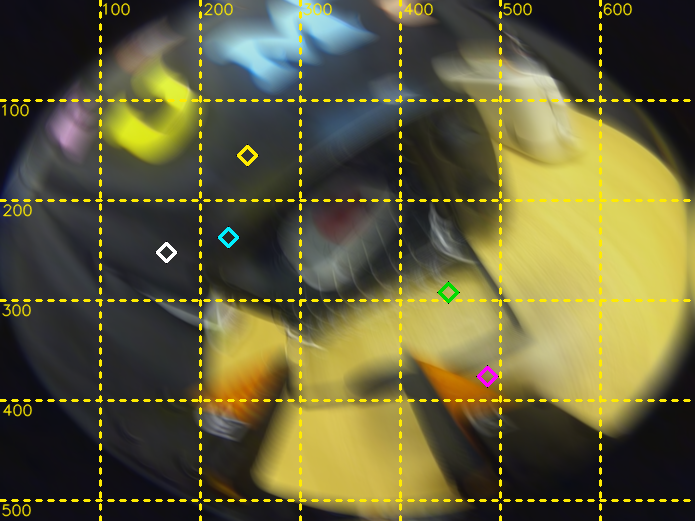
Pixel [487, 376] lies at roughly 16 cm from the camera.
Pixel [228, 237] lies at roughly 19 cm from the camera.
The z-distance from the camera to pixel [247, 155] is 53 cm.
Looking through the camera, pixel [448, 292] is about 24 cm away.
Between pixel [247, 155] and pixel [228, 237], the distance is 48 cm.
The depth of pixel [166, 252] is 65 cm.
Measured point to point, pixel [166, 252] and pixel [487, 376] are 94 cm apart.
